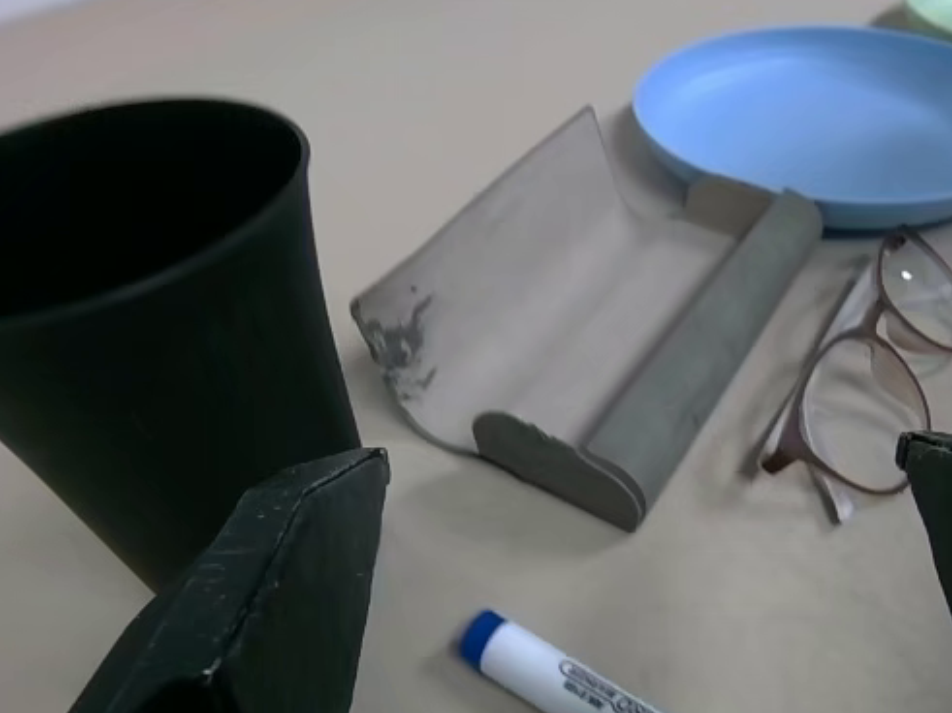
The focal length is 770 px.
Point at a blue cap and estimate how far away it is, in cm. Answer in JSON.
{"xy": [481, 628], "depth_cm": 18.0}
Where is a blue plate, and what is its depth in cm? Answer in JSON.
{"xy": [896, 126], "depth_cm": 36.7}
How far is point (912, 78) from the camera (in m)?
0.388
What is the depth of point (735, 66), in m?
0.408
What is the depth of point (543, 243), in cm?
27.4
